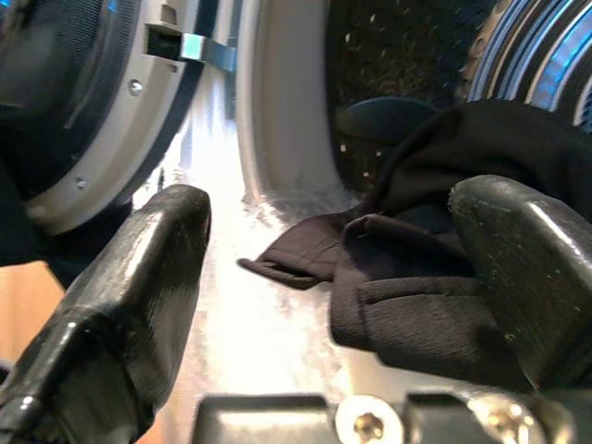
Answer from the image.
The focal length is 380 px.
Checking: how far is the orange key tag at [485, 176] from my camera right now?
I don't see an orange key tag.

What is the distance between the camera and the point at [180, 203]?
0.078 m.

